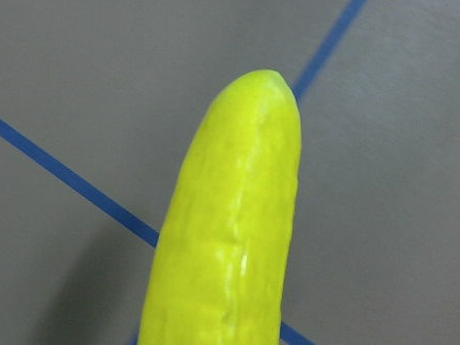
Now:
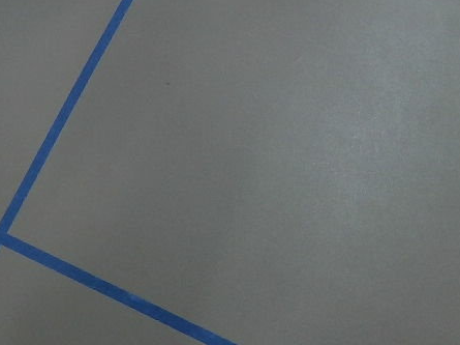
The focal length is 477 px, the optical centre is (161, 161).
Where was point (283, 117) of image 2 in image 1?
out of view
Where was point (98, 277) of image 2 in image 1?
out of view
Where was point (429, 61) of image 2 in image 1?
out of view
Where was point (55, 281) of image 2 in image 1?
out of view
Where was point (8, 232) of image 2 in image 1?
out of view
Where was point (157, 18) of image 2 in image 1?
out of view
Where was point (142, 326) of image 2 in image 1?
out of view
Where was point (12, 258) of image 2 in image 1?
out of view
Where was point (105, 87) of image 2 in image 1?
out of view
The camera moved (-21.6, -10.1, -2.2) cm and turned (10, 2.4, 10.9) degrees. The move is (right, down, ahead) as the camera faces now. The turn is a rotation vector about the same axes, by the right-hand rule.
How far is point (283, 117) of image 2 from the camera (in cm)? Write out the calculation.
In image 1: out of view, so can't triangulate
Estimated depth ≈ 42.3 cm
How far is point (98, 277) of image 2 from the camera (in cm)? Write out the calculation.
In image 1: out of view, so can't triangulate
Estimated depth ≈ 38.6 cm
